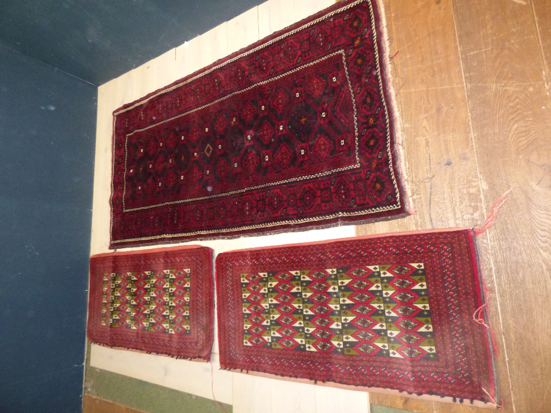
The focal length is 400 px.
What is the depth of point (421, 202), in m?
1.68
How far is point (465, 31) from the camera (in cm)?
167.7
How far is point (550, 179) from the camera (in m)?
1.47
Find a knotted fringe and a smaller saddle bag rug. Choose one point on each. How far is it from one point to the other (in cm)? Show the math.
Knotted fringe: pixel (491, 215), depth: about 154.2 cm
Smaller saddle bag rug: pixel (361, 313), depth: about 169.3 cm
Offset across the image: about 63.4 cm
Depth offset = 169.3 - 154.2 = 15.1 cm
Total distance = sqrt(offset across the image^2 + depth offset^2) = sqrt(63.4^2 + 15.1^2) = 65.2 cm
